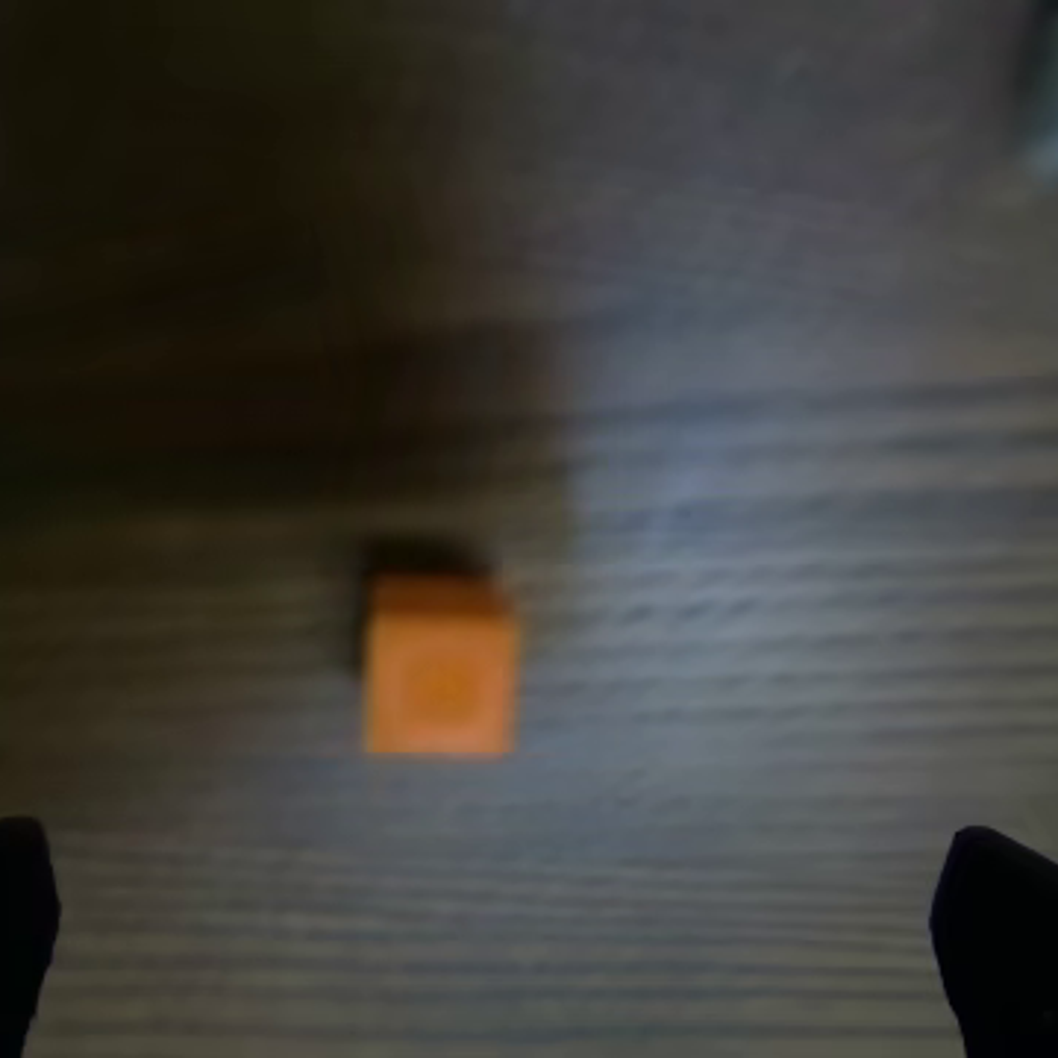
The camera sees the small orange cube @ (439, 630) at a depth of 7 in.
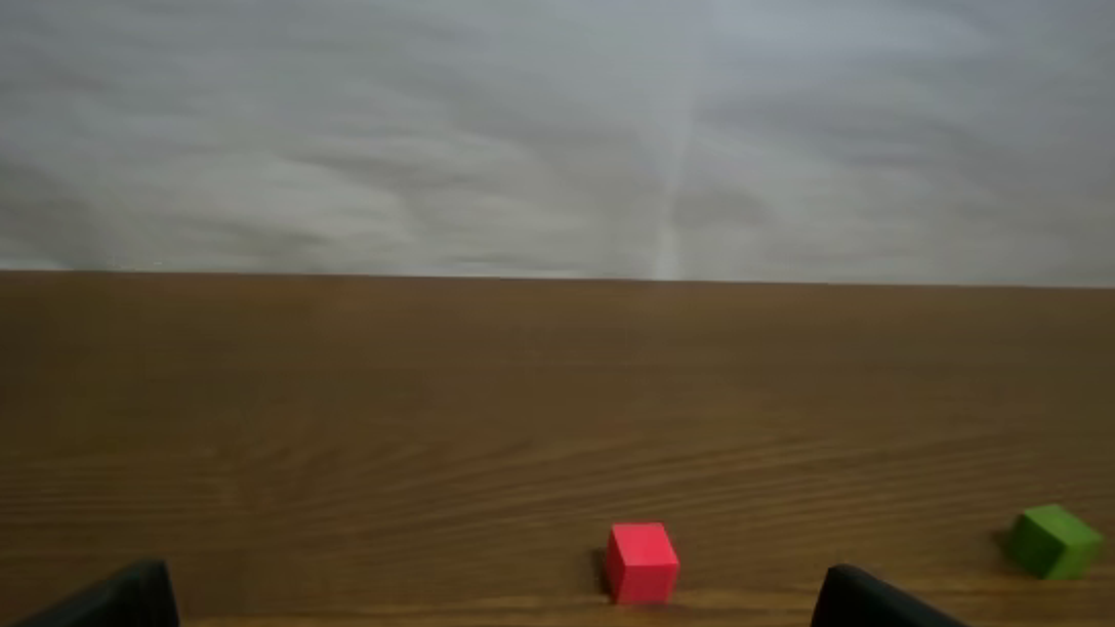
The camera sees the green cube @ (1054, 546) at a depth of 13 in.
